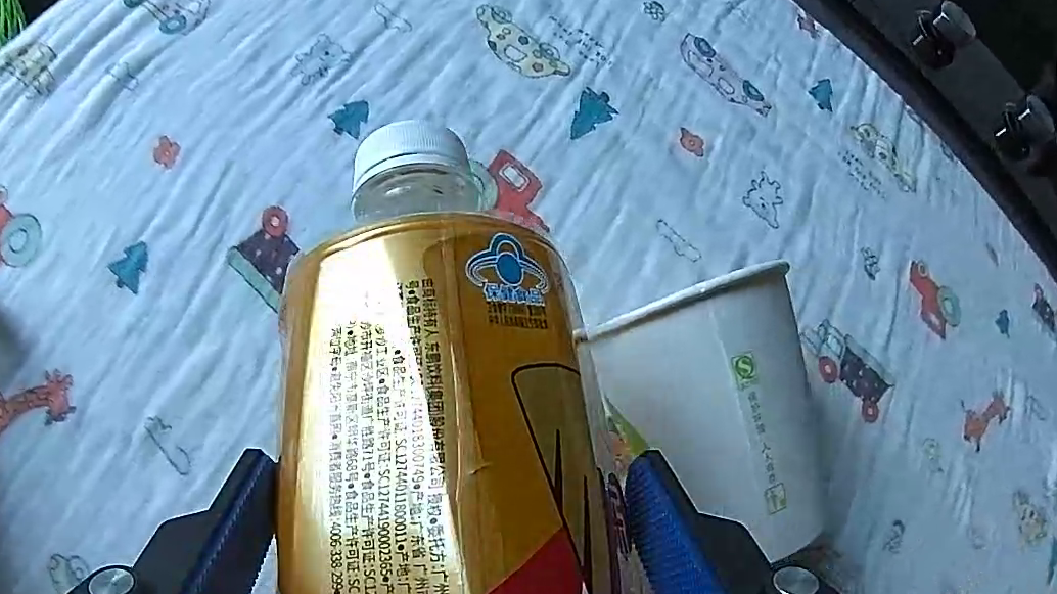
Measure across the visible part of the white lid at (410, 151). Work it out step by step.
Real size ≈ 2.6 cm
Opposite edges: (353, 160), (463, 143)
Size in the image = √((463 - 353)² + (160 - 143)²) = 111 px
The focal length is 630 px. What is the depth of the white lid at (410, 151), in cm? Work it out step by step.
Depth = focal length · real size / size in the image = 630 · 2.6 / 111 = 14.8 cm
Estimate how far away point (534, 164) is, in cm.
24.3
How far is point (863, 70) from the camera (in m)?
0.302
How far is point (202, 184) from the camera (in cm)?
22.2
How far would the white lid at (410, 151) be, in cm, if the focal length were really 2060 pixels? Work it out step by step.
Depth = focal length · real size / size in the image = 2060 · 2.6 / 111 = 48.3 cm
